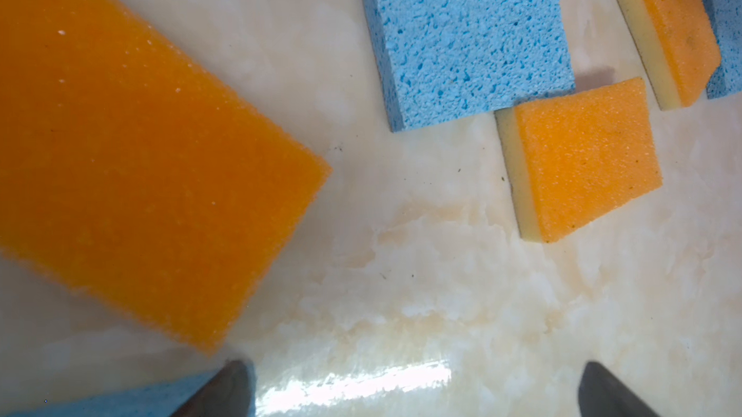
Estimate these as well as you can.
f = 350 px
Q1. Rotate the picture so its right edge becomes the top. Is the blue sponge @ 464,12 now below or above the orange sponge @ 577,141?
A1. below

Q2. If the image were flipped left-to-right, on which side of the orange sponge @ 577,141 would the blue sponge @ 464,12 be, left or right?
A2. right

